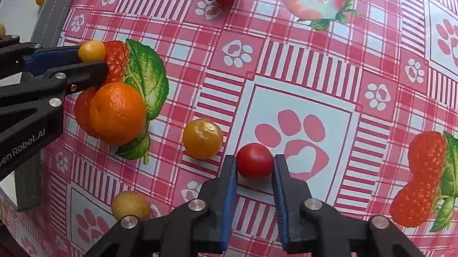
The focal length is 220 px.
Shifting the red cherry tomato @ (253, 159) which way, left or right in the camera view, would widen the horizontal gap between it and the tangerine @ (118, 106)?
Answer: right
A box must be placed so both the red cherry tomato @ (253, 159) and the tangerine @ (118, 106) are to its right in the image. Which one should it sit just beside, the tangerine @ (118, 106) or the red cherry tomato @ (253, 159)?
Answer: the tangerine
